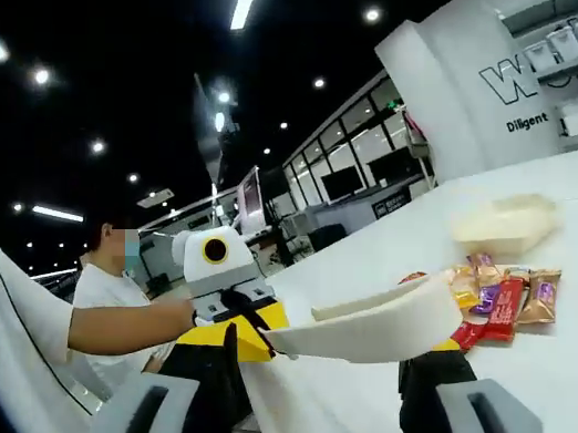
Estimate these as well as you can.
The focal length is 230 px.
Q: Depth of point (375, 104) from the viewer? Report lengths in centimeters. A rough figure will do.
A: That's 354cm.
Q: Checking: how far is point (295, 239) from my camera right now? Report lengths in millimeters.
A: About 5017mm from the camera.
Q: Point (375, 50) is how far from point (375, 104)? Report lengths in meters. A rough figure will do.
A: I get 1.27m.
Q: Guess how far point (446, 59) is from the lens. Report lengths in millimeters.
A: Roughly 1767mm from the viewpoint.
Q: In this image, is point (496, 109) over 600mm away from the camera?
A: Yes.
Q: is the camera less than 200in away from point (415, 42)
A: Yes.
